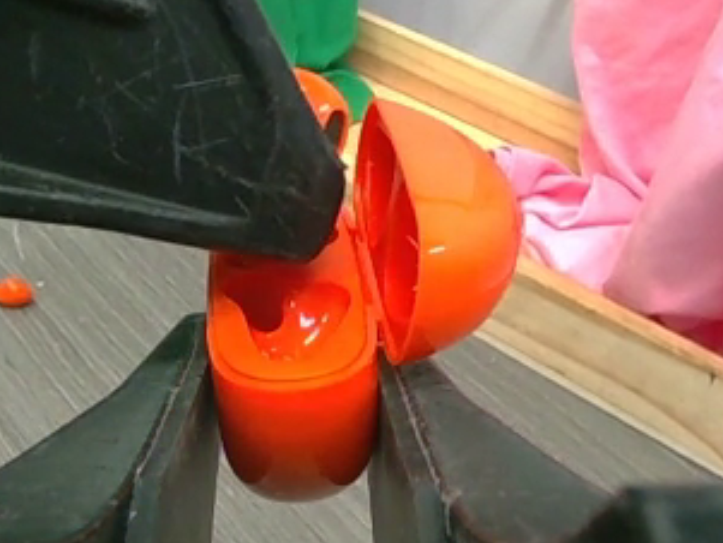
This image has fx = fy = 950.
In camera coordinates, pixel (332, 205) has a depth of 11.4 centimetres.
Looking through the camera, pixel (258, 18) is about 10.0 centimetres away.
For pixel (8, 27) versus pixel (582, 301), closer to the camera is pixel (8, 27).
